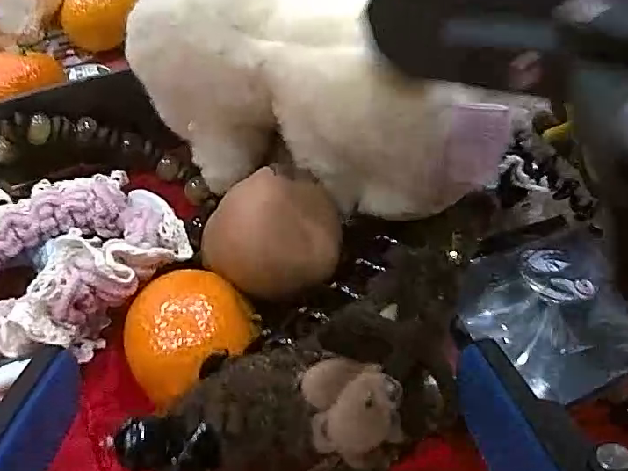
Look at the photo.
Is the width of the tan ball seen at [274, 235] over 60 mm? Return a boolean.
False

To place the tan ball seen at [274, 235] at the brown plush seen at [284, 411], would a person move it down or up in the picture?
Down

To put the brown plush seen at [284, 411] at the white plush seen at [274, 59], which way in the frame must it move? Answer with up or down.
Up

